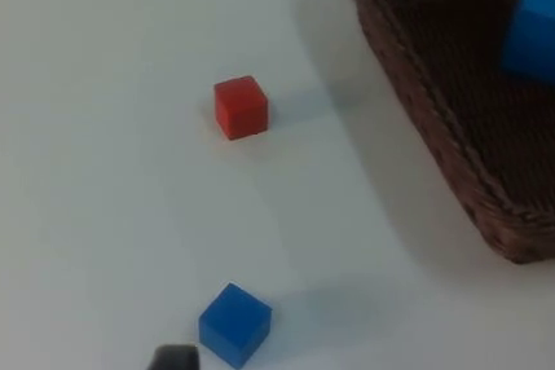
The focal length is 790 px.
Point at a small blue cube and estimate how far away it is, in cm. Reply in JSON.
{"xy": [234, 324], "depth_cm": 42.0}
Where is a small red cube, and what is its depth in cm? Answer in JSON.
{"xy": [239, 106], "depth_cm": 52.6}
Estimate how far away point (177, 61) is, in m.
0.598
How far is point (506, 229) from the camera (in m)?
0.426
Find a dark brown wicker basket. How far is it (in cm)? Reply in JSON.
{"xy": [423, 101], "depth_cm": 47.7}
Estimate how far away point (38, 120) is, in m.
0.559
